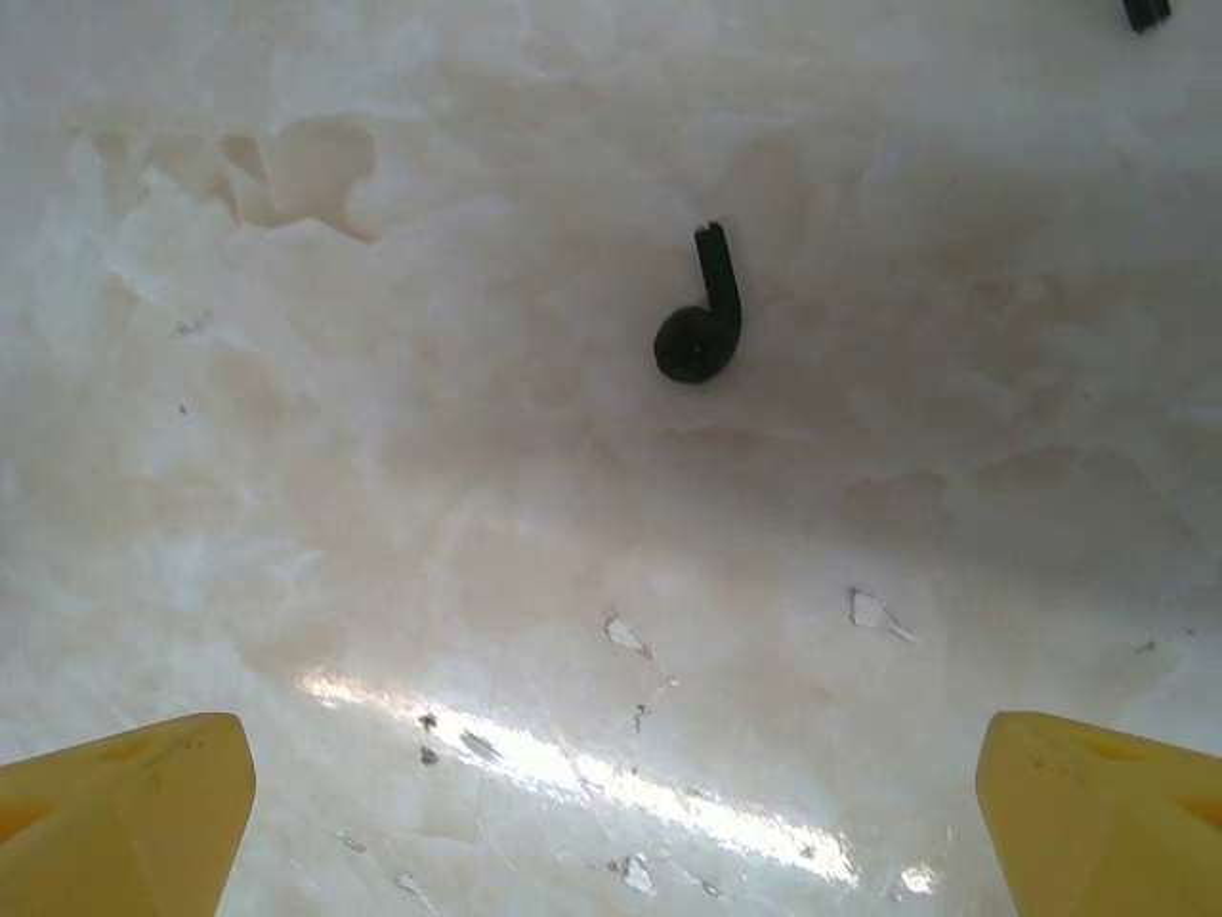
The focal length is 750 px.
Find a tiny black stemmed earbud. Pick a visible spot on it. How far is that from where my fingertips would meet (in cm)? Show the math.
Where the fingertips would meet: at (616, 750), depth ≈ 9.3 cm
Tiny black stemmed earbud: at (699, 325), depth ≈ 15.0 cm
Ahead = object depth - fingertip depth = 15.0 - 9.3 = 5.7 cm
Right of the fingertips ≈ 1.7 cm
Down from the fingertips ≈ -6.3 cm
Total distance = √(ahead² + right² + down²) = √(5.7² + 1.7² + (-6.3)²) = 8.7 cm
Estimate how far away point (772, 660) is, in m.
0.158
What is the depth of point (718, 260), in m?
0.154
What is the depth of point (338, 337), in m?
0.174
